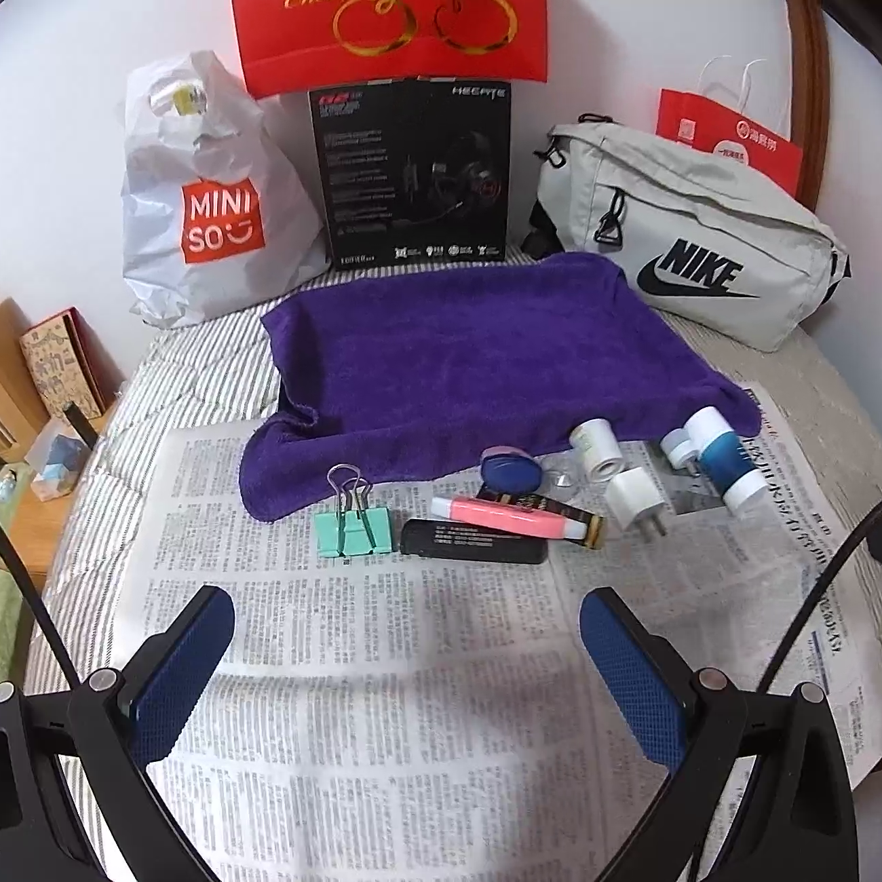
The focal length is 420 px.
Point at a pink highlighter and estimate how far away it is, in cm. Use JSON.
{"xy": [509, 519], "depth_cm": 22.0}
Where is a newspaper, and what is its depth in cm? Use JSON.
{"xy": [393, 718], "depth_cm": 17.1}
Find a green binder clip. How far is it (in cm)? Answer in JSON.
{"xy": [359, 531], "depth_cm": 23.1}
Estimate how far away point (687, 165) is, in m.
0.279
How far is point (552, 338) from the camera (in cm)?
34.2
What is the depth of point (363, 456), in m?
0.243
